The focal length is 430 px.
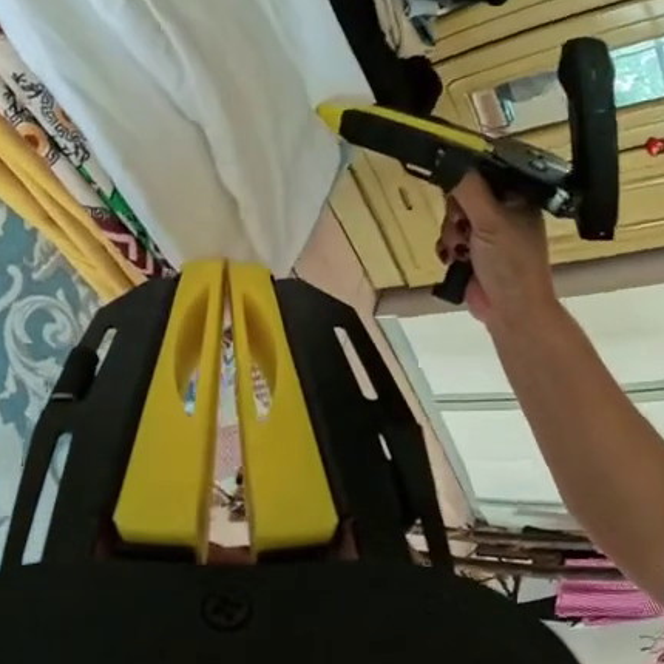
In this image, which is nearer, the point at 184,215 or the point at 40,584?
the point at 40,584

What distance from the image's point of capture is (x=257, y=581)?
0.176 feet

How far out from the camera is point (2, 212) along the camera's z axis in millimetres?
184

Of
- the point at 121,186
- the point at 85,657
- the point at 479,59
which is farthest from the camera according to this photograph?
the point at 479,59

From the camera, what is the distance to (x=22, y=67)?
143 millimetres

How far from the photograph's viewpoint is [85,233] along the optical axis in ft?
0.68

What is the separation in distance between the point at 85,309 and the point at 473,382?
2211 millimetres

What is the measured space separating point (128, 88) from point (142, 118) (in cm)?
1.8

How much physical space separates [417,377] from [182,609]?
2334mm

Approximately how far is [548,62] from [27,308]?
1.56 m

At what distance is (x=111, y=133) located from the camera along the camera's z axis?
0.17m

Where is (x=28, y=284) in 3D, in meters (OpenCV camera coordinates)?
(-0.165, -0.023, 0.197)

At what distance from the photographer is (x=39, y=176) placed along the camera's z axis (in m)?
0.18

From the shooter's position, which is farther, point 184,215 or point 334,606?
point 184,215

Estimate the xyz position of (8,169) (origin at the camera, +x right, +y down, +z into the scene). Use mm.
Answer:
(-169, -86, 175)

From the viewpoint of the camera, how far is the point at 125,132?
181 mm

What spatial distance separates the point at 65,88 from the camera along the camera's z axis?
156mm

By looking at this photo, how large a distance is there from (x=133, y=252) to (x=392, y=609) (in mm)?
212

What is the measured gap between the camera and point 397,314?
2.02 meters

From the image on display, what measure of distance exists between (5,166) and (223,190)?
0.12 m

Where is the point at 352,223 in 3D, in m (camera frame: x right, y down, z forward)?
(0.098, -0.458, 1.821)

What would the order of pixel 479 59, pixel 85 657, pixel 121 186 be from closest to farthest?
pixel 85 657, pixel 121 186, pixel 479 59

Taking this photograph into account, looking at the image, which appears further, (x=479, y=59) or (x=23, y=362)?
(x=479, y=59)
